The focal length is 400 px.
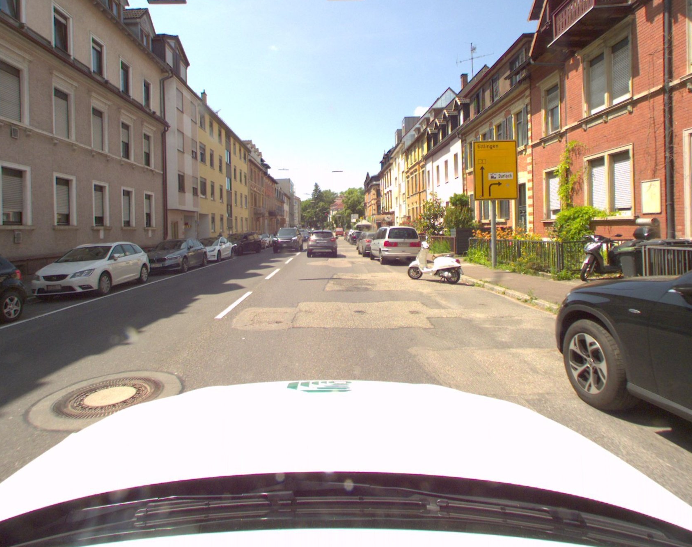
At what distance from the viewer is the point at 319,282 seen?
12.0m

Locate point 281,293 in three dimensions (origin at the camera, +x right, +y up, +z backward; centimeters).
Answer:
(-168, -49, -1009)

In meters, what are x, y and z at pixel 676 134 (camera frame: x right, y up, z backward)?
(8.22, 3.49, -10.38)

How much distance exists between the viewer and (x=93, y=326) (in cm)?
696

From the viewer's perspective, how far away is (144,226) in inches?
816

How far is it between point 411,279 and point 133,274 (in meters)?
8.79

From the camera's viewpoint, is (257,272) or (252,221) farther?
(252,221)

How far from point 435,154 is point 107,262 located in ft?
92.7

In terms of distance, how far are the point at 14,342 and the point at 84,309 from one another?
2771 millimetres

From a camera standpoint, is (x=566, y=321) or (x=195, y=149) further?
(x=195, y=149)

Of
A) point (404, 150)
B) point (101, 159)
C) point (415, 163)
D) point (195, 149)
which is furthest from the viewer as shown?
point (404, 150)

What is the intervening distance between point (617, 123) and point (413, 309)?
9459mm

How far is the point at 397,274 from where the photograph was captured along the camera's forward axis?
566 inches

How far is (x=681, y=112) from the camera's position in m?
10.1

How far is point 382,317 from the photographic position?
7327mm

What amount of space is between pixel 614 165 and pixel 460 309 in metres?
8.44

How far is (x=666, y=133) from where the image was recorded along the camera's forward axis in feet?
34.6

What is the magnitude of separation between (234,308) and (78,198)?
11630 mm

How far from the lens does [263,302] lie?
875 cm

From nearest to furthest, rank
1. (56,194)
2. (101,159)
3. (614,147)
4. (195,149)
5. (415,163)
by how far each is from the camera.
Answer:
(614,147), (56,194), (101,159), (195,149), (415,163)

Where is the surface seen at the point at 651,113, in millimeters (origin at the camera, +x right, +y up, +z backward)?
(7999, 4201, -10821)

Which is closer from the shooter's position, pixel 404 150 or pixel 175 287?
pixel 175 287

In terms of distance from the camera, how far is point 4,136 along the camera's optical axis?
11200 millimetres
